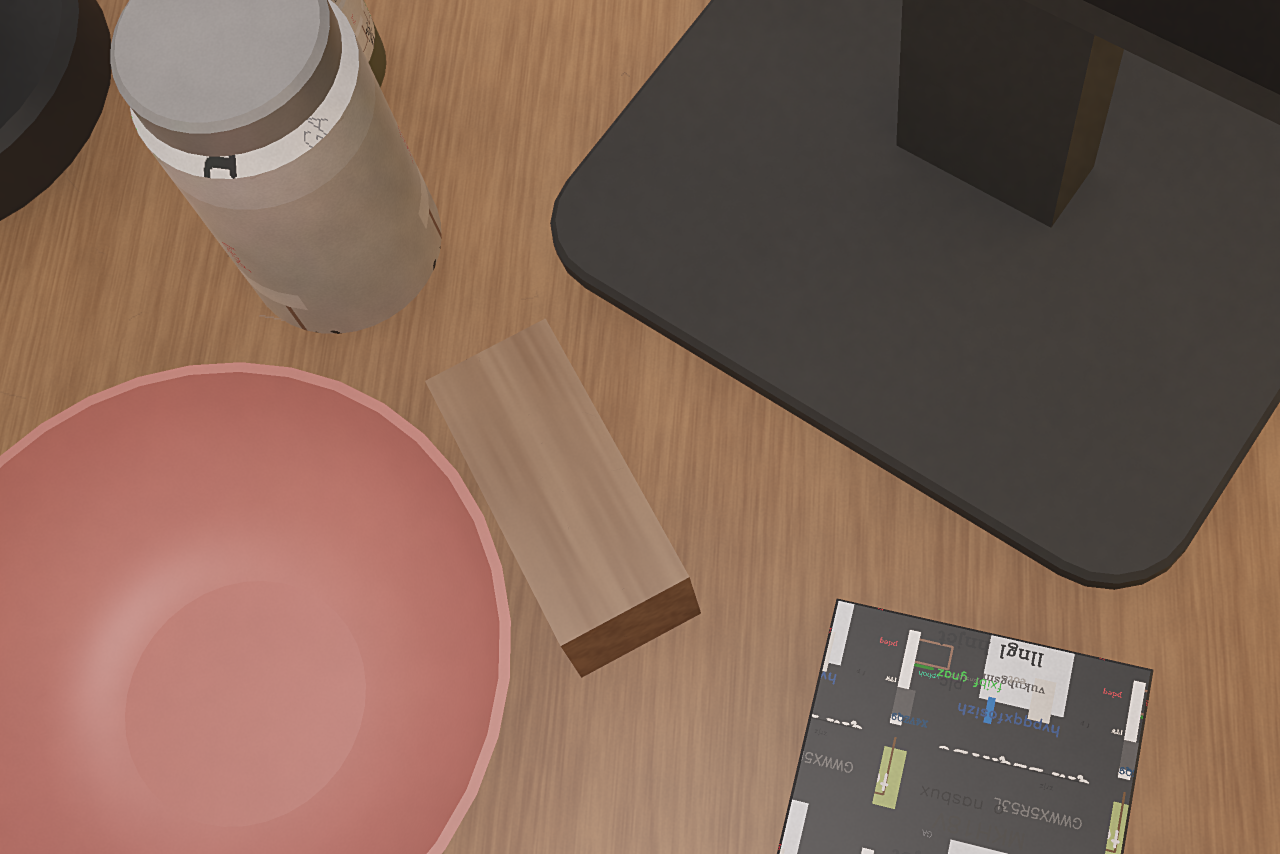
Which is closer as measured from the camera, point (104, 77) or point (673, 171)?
point (673, 171)

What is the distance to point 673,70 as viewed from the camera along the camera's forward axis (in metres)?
0.535

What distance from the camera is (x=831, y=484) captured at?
1.593 feet

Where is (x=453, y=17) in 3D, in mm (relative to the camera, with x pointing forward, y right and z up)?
(566, -64, 141)

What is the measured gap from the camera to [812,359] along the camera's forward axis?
491 millimetres

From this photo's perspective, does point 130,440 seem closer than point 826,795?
No

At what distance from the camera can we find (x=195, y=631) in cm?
48.8

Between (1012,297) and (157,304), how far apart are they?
0.273 meters

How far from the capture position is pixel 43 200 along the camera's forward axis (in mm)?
558

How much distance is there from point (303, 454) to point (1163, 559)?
0.247m

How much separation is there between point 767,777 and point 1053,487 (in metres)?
0.115

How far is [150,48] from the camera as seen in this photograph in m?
0.424

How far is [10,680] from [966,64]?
32.3 cm

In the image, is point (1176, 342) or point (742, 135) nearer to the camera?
point (1176, 342)

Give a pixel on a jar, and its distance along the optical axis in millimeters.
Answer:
[283,152], 429 millimeters

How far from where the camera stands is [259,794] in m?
0.467

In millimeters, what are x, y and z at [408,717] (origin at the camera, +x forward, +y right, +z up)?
(467, -66, -83)

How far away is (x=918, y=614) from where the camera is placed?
46.8 cm
